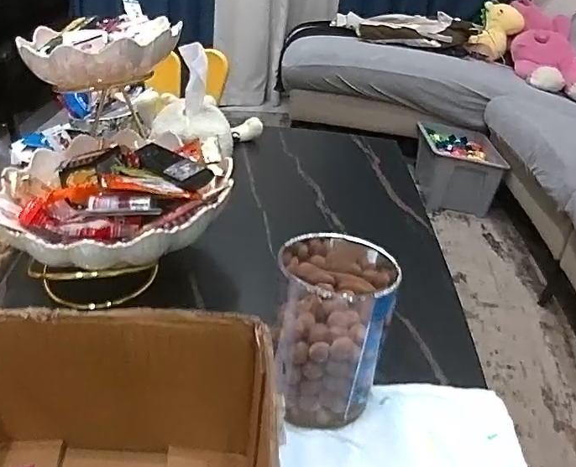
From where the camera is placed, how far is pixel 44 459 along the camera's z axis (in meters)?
0.352

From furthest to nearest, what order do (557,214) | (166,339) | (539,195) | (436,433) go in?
1. (539,195)
2. (557,214)
3. (436,433)
4. (166,339)

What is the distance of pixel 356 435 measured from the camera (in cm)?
42.0

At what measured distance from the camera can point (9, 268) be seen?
59.7 cm

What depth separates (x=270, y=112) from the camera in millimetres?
2442

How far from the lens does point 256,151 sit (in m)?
0.948

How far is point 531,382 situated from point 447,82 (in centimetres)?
114.9

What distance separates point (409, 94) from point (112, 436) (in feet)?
5.544

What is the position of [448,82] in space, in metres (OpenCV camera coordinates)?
(0.578, -0.579, 1.790)

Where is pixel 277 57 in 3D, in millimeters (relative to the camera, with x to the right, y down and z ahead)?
(-40, -897, 2508)

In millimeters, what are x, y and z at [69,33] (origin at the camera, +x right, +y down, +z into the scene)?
(-248, -255, 552)

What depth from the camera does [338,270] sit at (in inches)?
17.43

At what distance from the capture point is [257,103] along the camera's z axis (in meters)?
2.600

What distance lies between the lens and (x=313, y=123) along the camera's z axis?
6.431 feet

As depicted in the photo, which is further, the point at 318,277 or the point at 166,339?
the point at 318,277

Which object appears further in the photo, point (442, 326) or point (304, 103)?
point (304, 103)

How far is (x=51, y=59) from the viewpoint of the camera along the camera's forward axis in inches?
19.91

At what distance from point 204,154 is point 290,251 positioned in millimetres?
247

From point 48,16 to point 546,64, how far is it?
2204 millimetres

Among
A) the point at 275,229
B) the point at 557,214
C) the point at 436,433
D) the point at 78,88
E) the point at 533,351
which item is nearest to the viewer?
the point at 436,433

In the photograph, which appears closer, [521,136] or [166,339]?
[166,339]

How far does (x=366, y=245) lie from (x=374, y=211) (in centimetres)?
36.0

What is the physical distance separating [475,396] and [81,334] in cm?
37.3
